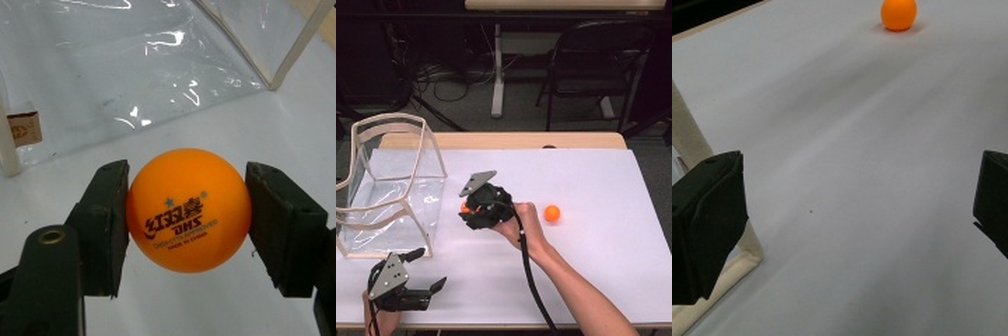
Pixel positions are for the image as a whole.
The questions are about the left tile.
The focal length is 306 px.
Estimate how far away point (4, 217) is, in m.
0.20
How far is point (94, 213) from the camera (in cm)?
6.9
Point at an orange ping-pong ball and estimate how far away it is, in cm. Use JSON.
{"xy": [188, 209], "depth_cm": 7.1}
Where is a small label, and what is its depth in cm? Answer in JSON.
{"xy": [21, 128], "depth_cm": 18.2}
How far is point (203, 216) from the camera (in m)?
0.07
